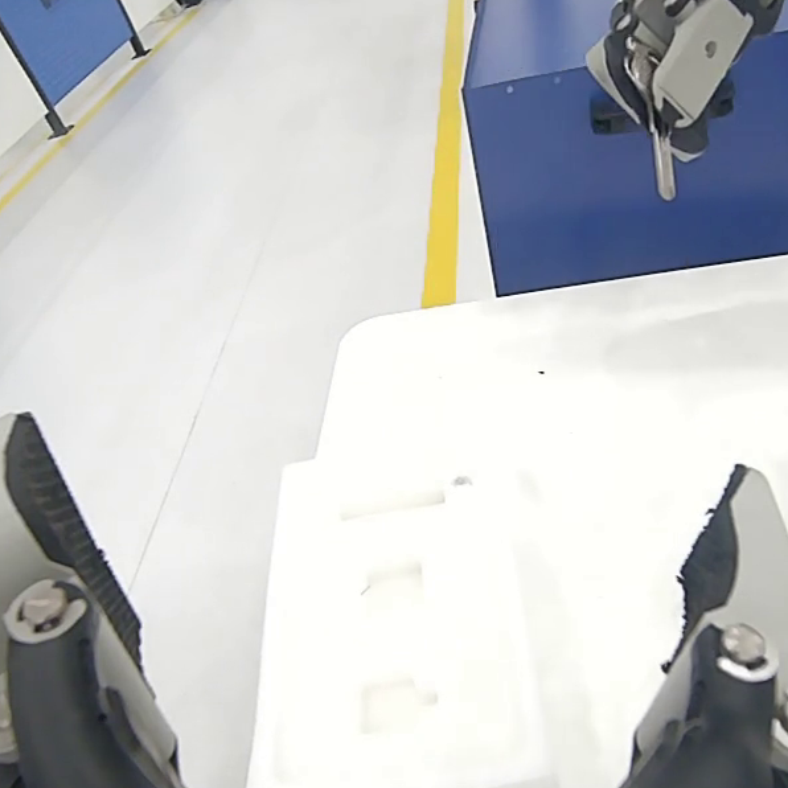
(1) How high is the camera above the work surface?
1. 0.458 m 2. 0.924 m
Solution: 1.
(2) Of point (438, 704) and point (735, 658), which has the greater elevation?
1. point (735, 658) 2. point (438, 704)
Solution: 1.
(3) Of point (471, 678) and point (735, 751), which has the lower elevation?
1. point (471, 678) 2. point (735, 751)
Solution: 1.
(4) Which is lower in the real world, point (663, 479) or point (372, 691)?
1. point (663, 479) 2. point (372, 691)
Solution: 1.
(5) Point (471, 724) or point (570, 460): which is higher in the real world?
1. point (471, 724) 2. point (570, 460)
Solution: 1.
